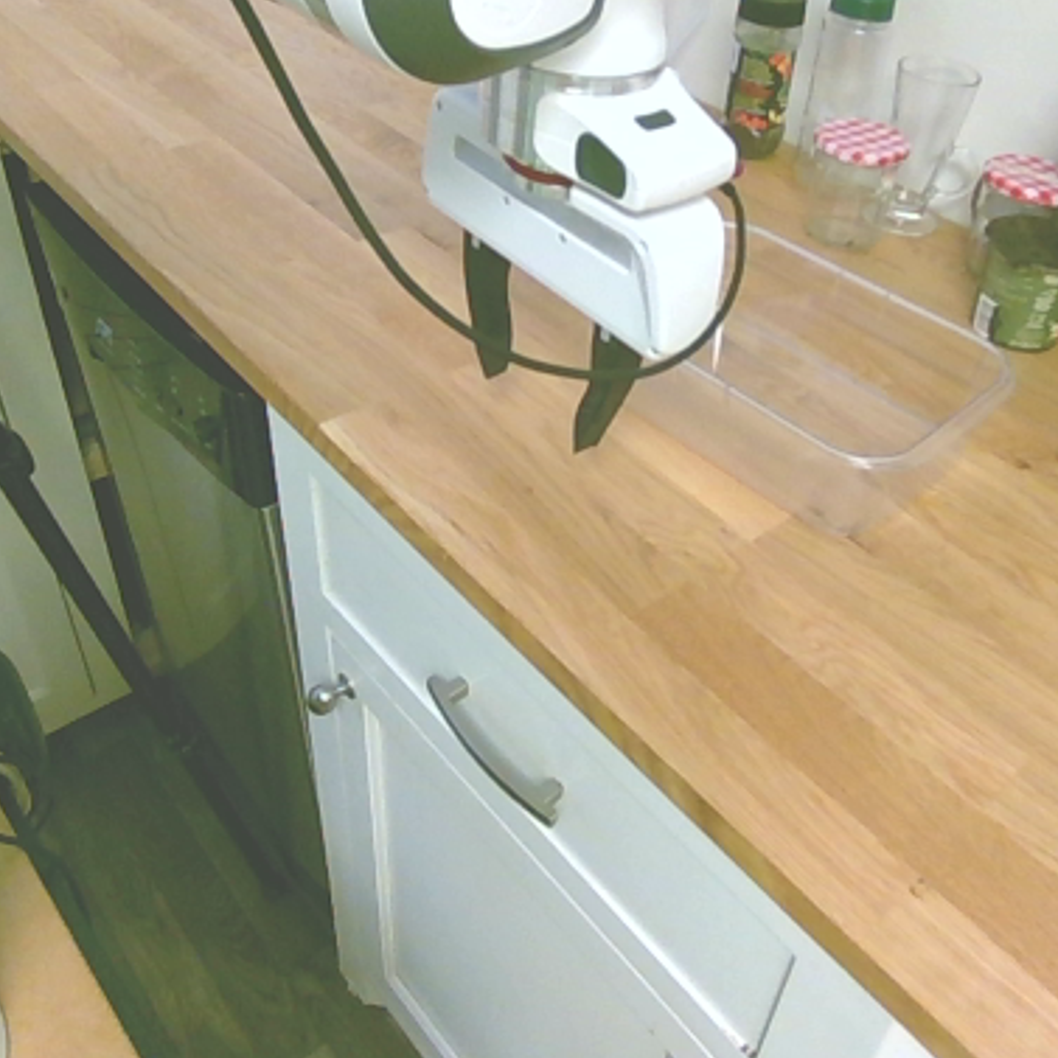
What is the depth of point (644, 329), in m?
0.53
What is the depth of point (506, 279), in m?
0.63
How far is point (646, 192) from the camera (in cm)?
48.0
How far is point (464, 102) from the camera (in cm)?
57.3
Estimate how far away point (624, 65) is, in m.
0.49
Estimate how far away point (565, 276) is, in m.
0.56
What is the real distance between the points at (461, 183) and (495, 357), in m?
0.11
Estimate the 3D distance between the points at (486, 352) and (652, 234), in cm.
19.3
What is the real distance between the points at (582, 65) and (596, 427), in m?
0.21
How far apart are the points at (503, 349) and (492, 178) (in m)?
0.12
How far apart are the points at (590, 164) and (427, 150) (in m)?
0.15
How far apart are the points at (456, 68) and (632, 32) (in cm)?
10.3
